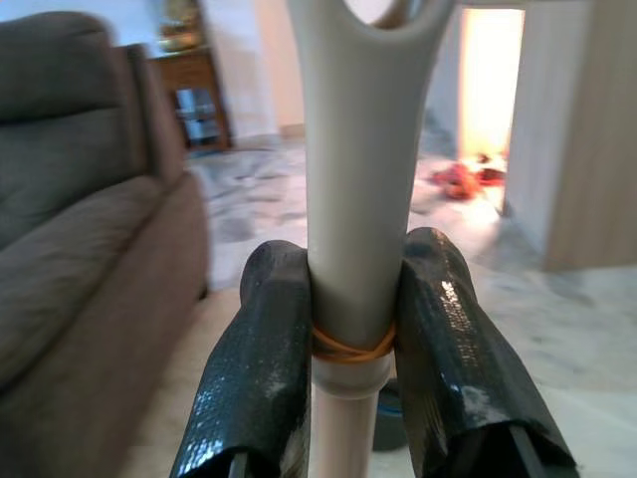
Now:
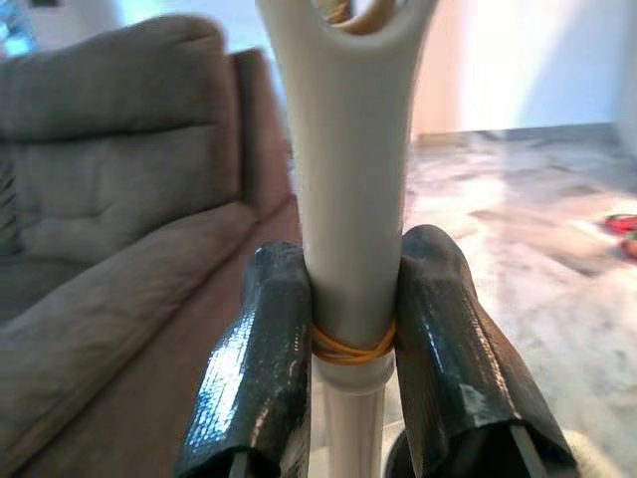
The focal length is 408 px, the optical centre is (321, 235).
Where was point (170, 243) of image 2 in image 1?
[95, 209]
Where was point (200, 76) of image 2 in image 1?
[99, 65]
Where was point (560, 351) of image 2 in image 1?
hidden
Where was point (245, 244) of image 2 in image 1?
[159, 208]
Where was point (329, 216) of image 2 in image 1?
moved
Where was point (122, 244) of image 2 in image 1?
[37, 223]
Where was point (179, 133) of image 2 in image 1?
[85, 116]
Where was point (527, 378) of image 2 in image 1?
on the gripper
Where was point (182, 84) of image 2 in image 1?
[83, 72]
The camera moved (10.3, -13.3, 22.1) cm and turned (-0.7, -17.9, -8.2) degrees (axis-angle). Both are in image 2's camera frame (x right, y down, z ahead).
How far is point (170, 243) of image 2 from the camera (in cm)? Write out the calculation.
Match in image 1: (95, 209)
Lens distortion: small
Corrected for the turn = (95, 209) rotated by (0.7, 17.9, 8.2) degrees = (246, 187)
Parallax in x = 246 - 170 = 76 px
Pixels from centre = 246 - 321 = -75 px
Depth = (focal length × move right - pixels from centre × move ahead) / parallax = (408 × 10.3 - (-75) × 22.1) / 76 = (4202.4 - (-1657.5)) / 76 = 5859.9 / 76 = 77.1 cm
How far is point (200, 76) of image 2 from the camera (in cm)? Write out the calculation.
Match in image 1: (99, 65)
Lens distortion: small
Corrected for the turn = (99, 65) rotated by (0.7, 17.9, 8.2) degrees = (266, 58)
Parallax in x = 266 - 200 = 66 px
Pixels from centre = 266 - 321 = -55 px
Depth = (focal length × move right - pixels from centre × move ahead) / parallax = (408 × 10.3 - (-55) × 22.1) / 66 = (4202.4 - (-1215.5)) / 66 = 5417.9 / 66 = 82.1 cm
